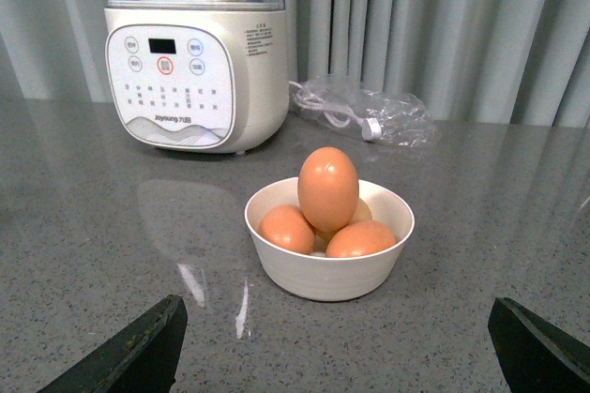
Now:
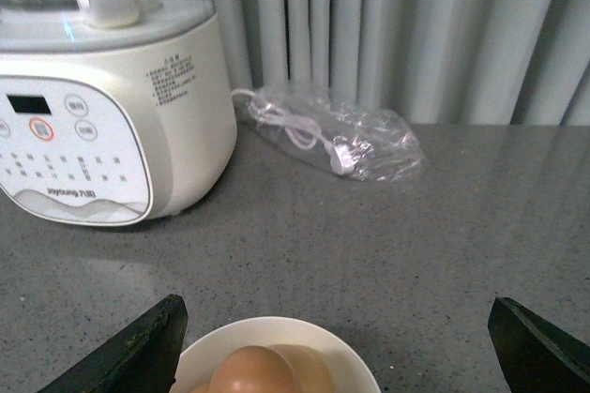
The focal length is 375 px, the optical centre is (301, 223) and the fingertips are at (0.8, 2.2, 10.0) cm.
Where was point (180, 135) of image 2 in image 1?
[258, 82]
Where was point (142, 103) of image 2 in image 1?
[239, 51]
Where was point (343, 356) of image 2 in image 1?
[382, 197]
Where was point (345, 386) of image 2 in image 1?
[383, 216]
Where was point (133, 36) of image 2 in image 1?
[239, 4]
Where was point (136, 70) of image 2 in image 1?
[238, 27]
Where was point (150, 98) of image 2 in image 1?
[244, 49]
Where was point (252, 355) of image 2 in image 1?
[329, 154]
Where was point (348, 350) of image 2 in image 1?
[386, 191]
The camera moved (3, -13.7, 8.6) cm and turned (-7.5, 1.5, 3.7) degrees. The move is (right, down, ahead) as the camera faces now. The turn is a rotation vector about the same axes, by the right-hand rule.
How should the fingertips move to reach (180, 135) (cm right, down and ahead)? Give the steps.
Match in image 1: (258, 82)
Lens distortion: small
With the camera's turn undone = (258, 82) rotated by (7.5, -1.5, -3.7) degrees = (234, 26)
Disparity in y = 26 - 135 = -109 px
Pixels from centre = 26 - 223 = -197 px
Depth = (focal length × move down - pixels from centre × move ahead) / disparity = (375 × (-13.7) - (-197) × 8.6) / (-109) = (-5137.5 - (-1694.2)) / (-109) = -3443.3 / (-109) = 31.6 cm
Right of the camera = (x - centre x) × depth / focal length = (180 - 301) × 31.6 / 375 = -10.2 cm
Down from the camera = (y - centre y) × depth / focal length = (135 - 223) × 31.6 / 375 = -7.4 cm
From the fingertips = (right, down, depth) - fingertips = (-10.2, -7.4, 31.6) - (0.8, 2.2, 10.0) = (-11.0, -9.6, 21.6) cm
Between the fingers? no
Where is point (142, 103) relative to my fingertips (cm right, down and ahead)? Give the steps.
Match in image 1: (239, 51)
Lens distortion: small
With the camera's turn undone = (239, 51) rotated by (7.5, -1.5, -3.7) degrees = (210, -9)
Disparity in y = -9 - 103 = -112 px
Pixels from centre = -9 - 223 = -232 px
Depth = (focal length × move down - pixels from centre × move ahead) / disparity = (375 × (-13.7) - (-232) × 8.6) / (-112) = (-5137.5 - (-1995.2)) / (-112) = -3142.3 / (-112) = 28.1 cm
Right of the camera = (x - centre x) × depth / focal length = (142 - 301) × 28.1 / 375 = -11.9 cm
Down from the camera = (y - centre y) × depth / focal length = (103 - 223) × 28.1 / 375 = -9.0 cm
From the fingertips = (right, down, depth) - fingertips = (-11.9, -9.0, 28.1) - (0.8, 2.2, 10.0) = (-12.7, -11.2, 18.1) cm
Between the fingers? no
